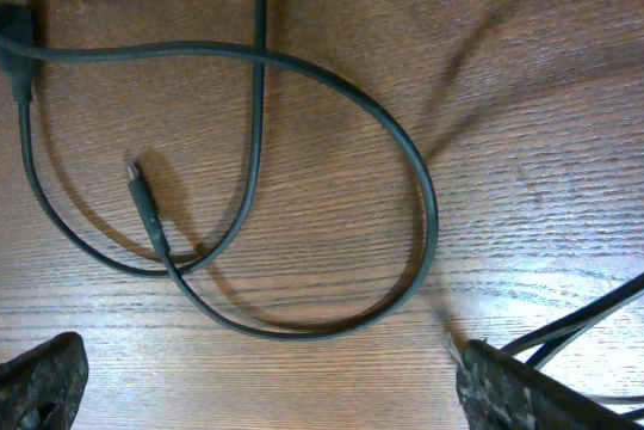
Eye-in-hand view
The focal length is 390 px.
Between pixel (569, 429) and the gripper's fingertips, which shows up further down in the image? pixel (569, 429)
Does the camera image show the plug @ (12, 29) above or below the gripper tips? above
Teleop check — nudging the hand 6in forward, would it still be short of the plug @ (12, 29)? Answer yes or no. no
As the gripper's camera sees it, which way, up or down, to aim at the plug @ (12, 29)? up
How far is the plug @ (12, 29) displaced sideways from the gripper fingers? left 4.1in
